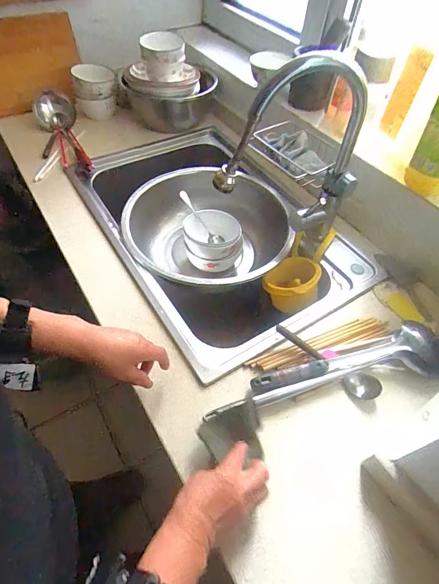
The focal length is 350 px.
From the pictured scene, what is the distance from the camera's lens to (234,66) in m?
1.267

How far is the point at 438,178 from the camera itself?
0.609 metres

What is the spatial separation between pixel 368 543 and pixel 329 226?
0.555m

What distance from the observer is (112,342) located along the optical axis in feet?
1.438

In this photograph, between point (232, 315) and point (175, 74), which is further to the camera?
point (175, 74)

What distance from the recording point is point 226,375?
556mm

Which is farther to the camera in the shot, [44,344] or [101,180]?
[101,180]

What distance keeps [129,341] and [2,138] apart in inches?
36.78

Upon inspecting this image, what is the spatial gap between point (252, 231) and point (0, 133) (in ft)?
2.594

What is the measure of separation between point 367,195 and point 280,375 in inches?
16.96

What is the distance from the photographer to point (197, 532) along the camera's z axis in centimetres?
36.4

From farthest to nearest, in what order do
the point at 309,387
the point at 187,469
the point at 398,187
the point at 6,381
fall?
the point at 398,187 > the point at 309,387 > the point at 187,469 > the point at 6,381

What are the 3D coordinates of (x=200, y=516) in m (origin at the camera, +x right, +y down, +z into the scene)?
(-0.020, 0.240, 0.371)

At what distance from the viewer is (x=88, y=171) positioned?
33.65 inches

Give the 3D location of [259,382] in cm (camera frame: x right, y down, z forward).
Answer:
(6.0, 13.9, 52.7)

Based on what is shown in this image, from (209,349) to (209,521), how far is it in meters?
0.269

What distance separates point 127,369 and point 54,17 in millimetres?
1017

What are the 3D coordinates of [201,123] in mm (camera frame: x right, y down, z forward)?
(-52, -482, 994)

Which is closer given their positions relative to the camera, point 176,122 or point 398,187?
point 398,187

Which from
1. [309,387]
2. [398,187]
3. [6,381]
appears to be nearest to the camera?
[6,381]

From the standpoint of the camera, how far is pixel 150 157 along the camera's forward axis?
0.961m

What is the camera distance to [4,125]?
1.001m

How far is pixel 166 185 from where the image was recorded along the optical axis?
0.871 meters
